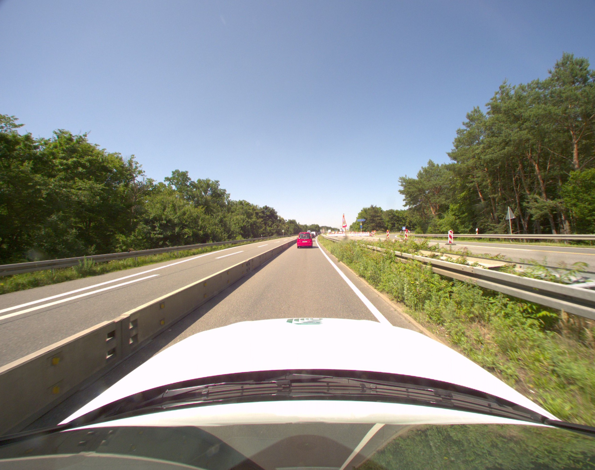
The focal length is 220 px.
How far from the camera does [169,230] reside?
21.0 meters

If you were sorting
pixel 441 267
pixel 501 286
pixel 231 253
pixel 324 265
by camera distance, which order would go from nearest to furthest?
pixel 501 286
pixel 441 267
pixel 324 265
pixel 231 253

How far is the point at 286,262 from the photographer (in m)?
11.9

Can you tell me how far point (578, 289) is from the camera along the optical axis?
222cm

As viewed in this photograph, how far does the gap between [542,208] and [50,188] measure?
128 feet

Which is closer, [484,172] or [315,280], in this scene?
[315,280]

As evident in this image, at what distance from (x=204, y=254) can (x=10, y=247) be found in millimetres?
14947

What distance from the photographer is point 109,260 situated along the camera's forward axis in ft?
33.4

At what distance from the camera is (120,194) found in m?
31.0

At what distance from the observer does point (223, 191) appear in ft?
204

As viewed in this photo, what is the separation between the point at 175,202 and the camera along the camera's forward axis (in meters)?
24.2

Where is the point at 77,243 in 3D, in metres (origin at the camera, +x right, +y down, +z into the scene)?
(-15.00, 0.65, 14.86)

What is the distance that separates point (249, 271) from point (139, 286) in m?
3.56

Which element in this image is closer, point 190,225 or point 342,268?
point 342,268

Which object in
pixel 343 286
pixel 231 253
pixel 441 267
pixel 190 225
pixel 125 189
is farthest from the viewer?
pixel 125 189

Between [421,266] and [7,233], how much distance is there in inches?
922

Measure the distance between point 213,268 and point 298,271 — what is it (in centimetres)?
395

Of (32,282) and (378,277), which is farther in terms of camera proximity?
(32,282)

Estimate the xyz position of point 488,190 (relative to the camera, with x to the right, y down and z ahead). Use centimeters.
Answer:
(2115, -479, 2514)

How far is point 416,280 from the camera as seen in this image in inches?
168

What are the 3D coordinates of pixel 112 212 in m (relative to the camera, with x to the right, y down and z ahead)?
(-17.61, -1.91, 20.77)

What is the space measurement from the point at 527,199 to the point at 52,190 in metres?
42.5

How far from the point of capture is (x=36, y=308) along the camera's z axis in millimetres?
4790
